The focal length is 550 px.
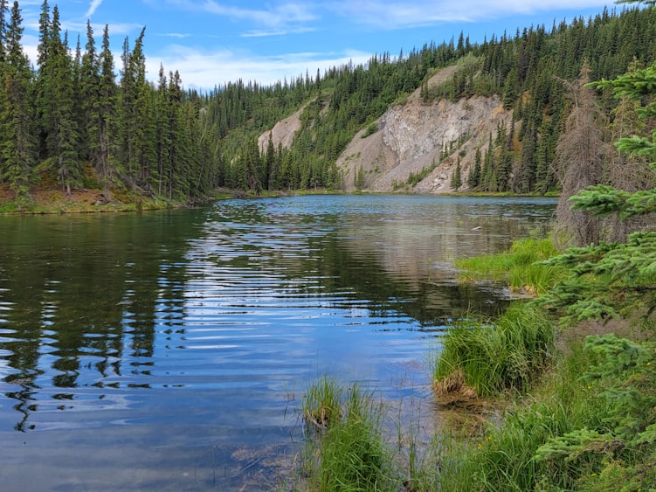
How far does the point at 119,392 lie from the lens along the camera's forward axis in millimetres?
9666

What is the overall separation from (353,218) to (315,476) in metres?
57.8

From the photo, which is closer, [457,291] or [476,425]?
[476,425]

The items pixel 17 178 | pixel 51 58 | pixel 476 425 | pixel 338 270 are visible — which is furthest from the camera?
pixel 51 58

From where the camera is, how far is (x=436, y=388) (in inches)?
383

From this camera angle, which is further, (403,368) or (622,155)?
(622,155)

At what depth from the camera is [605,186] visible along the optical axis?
421cm

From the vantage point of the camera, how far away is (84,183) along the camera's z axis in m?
75.0

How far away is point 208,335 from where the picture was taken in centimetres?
1379

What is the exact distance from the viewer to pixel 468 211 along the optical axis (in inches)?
3086

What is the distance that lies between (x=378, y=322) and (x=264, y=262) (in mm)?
13037

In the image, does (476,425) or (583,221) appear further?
(583,221)

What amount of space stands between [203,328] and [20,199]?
5921 centimetres

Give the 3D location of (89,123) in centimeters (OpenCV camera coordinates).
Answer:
(-3297, -1692, 7624)

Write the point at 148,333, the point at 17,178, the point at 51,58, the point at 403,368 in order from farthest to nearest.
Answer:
the point at 51,58, the point at 17,178, the point at 148,333, the point at 403,368

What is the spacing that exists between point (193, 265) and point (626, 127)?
65.3ft

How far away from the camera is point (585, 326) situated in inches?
473

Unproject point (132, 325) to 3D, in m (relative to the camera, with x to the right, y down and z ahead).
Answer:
(-5.14, 2.09, 14.47)

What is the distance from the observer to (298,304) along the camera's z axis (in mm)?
17634

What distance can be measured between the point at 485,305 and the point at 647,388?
42.5 feet

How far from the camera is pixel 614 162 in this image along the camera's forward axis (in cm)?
1922

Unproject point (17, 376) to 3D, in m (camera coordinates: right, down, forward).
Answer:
(-5.84, 2.45, 10.39)

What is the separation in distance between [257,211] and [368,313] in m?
60.6
